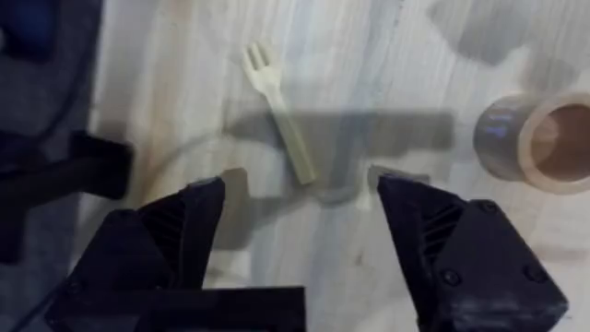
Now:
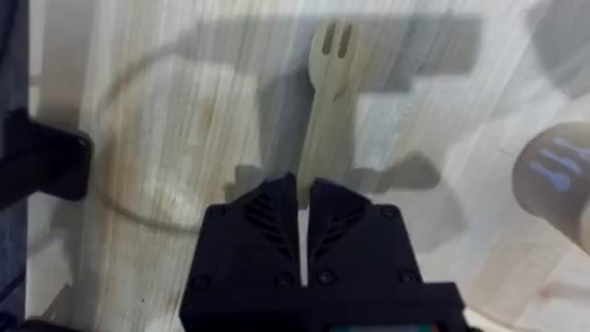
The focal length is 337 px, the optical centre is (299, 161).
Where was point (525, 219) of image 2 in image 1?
[495, 183]
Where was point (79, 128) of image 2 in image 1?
[125, 138]
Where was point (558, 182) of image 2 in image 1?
[501, 132]
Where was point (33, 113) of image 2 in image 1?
[93, 130]
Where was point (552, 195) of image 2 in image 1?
[500, 145]
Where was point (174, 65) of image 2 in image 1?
[197, 82]
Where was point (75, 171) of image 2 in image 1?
[120, 173]
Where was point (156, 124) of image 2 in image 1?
[183, 130]
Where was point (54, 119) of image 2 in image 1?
[107, 134]
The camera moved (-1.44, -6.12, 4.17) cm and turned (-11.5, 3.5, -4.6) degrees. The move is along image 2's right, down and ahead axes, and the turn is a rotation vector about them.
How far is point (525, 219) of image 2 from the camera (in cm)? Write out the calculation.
Match in image 1: (495, 183)
Lens distortion: small
Corrected for the turn = (495, 183) rotated by (11.5, -3.5, 4.6) degrees = (469, 130)
Shift in y = 130 - 219 = -89 px
Pixels from centre = 130 - 161 = -31 px
Depth = (focal length × move down - pixels from centre × move ahead) / shift = (337 × (-6.12) - (-31) × 4.17) / (-89) = (-2062.44 - (-129.27)) / (-89) = -1933.17 / (-89) = 21.7 cm
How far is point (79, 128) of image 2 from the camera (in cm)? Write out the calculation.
Match in image 1: (125, 138)
Lens distortion: small
Corrected for the turn = (125, 138) rotated by (11.5, -3.5, 4.6) degrees = (96, 50)
Shift in y = 50 - 128 = -78 px
Pixels from centre = 50 - 161 = -111 px
Depth = (focal length × move down - pixels from centre × move ahead) / shift = (337 × (-6.12) - (-111) × 4.17) / (-78) = (-2062.44 - (-462.87)) / (-78) = -1599.57 / (-78) = 20.5 cm
